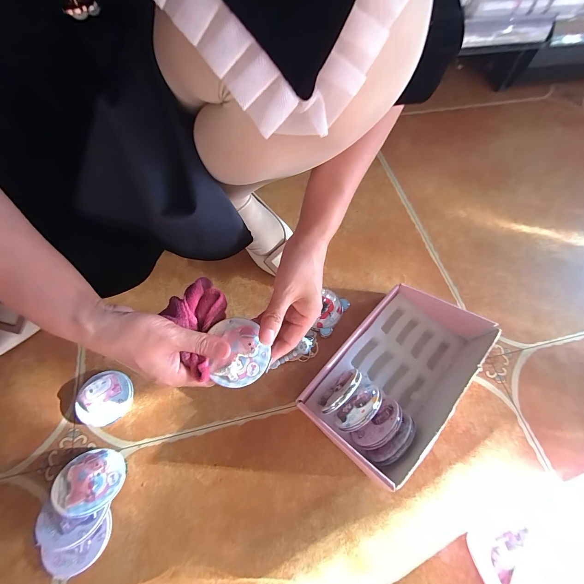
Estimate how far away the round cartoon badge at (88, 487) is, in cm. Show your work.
Edges: (52, 483), (123, 483)
True span ≈ 8.3 cm
Apparent span = 123 − 52 = 71 px
Focal length ≈ 290 px
Depth = focal length × true span / apparent span = 290 × 8.3 / 71 = 33.9 cm
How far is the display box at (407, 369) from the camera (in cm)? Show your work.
Edges: (484, 317), (363, 472)
True span ≈ 26.4 cm
Apparent span = √((484 − 363)² + (472 − 317)²) = 197 px
Depth = focal length × true span / apparent span = 290 × 26.4 / 197 = 38.9 cm
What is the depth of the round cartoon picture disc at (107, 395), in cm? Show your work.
Edges: (75, 400), (133, 400)
True span ≈ 8.0 cm
Apparent span = 133 − 75 = 58 px
Depth = focal length × true span / apparent span = 290 × 8.0 / 58 = 40.0 cm
